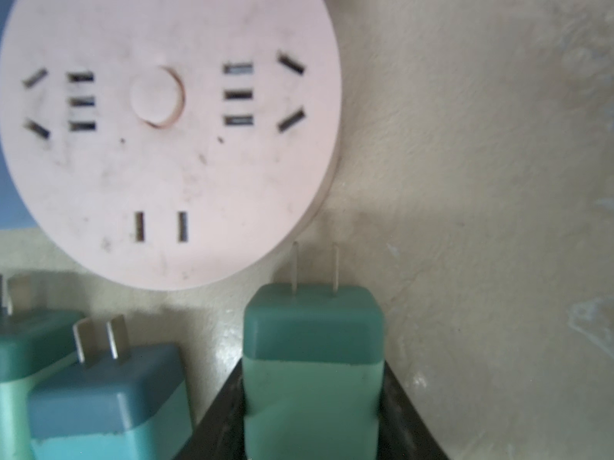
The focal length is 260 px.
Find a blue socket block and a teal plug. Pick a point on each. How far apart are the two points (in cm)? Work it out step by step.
Blue socket block: at (107, 411), depth ≈ 8.0 cm
Teal plug: at (312, 342), depth ≈ 7.2 cm
Difference across the image ≈ 6.7 cm
Depth difference = 8.0 - 7.2 = 0.8 cm
Straight-line distance = sqrt(difference across the image^2 + depth difference^2) = sqrt(6.7^2 + 0.8^2) = 6.7 cm
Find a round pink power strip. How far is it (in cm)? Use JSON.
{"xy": [169, 106], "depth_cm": 7.0}
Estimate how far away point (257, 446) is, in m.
0.075
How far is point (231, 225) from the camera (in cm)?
7.1
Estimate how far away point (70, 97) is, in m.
0.074
